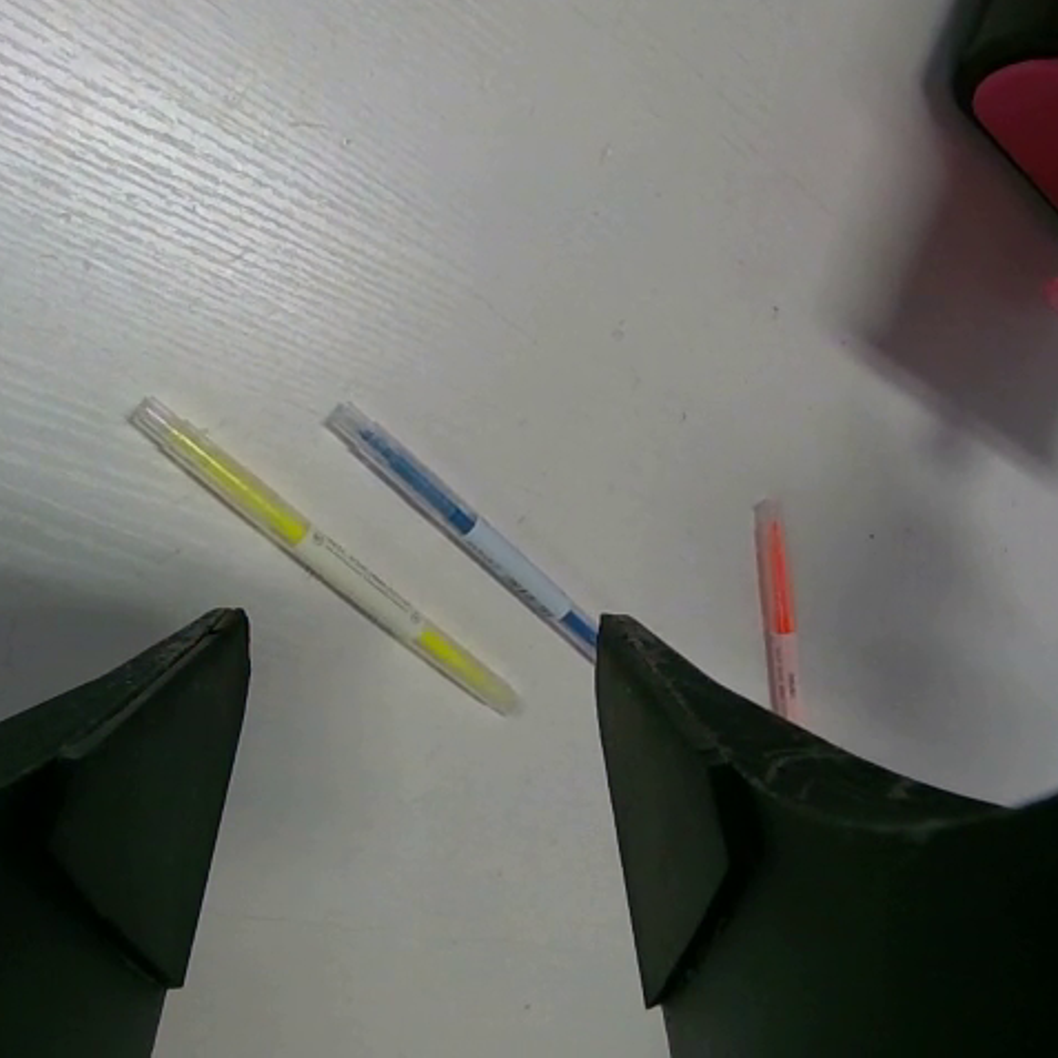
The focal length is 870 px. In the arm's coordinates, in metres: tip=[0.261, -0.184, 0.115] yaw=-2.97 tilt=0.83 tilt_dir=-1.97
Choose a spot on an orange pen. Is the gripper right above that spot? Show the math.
Orange pen: at (772, 575)
Going straight down, the gripper lands at: (240, 526)
Gap right in the image ≈ 0.202 m
Gap up in the image ≈ -0.038 m
Image right, in the arm's axes = (cos(yaw), sin(yaw)) = (cos(-2.97), sin(-2.97)) = (-0.985, -0.171)
Image up, in the arm's axes = (-sin(yaw), cos(yaw)) = (0.171, -0.985)
Move = gap right · image right + gap up · image up = 0.202 · (-0.985, -0.171) + (-0.038) · (0.171, -0.985) = (-0.205, 0.003) m
Target = tip + move = (0.261, -0.184) + (-0.205, 0.003) = (0.056, -0.181) m
Length of the move = √((-0.205)² + 0.003²) = 0.205 m
Lined up (within 0.02 m)? 0.205 ≥ 0.02, so no
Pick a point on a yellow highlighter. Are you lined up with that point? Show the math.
Yellow highlighter: at (178, 438)
Going straight down, the gripper lands at: (240, 526)
Gap right in the image ≈ -0.015 m
Gap up in the image ≈ 0.024 m
Image right, in the arm's axes = (cos(yaw), sin(yaw)) = (cos(-2.97), sin(-2.97)) = (-0.985, -0.171)
Image up, in the arm's axes = (-sin(yaw), cos(yaw)) = (0.171, -0.985)
Move = gap right · image right + gap up · image up = -0.015 · (-0.985, -0.171) + 0.024 · (0.171, -0.985) = (0.019, -0.021) m
Target = tip + move = (0.261, -0.184) + (0.019, -0.021) = (0.280, -0.205) m
Length of the move = √(0.019² + (-0.021)²) = 0.028 m
Lined up (within 0.02 m)? 0.028 ≥ 0.02, so no
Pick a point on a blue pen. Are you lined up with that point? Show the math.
Blue pen: at (373, 446)
Going straight down, the gripper lands at: (240, 526)
Gap right in the image ≈ 0.039 m
Gap up in the image ≈ 0.020 m
Image right, in the arm's axes = (cos(yaw), sin(yaw)) = (cos(-2.97), sin(-2.97)) = (-0.985, -0.171)
Image up, in the arm's axes = (-sin(yaw), cos(yaw)) = (0.171, -0.985)
Move = gap right · image right + gap up · image up = 0.039 · (-0.985, -0.171) + 0.020 · (0.171, -0.985) = (-0.035, -0.026) m
Target = tip + move = (0.261, -0.184) + (-0.035, -0.026) = (0.226, -0.210) m
Length of the move = √((-0.035)² + (-0.026)²) = 0.044 m
Lined up (within 0.02 m)? 0.044 ≥ 0.02, so no
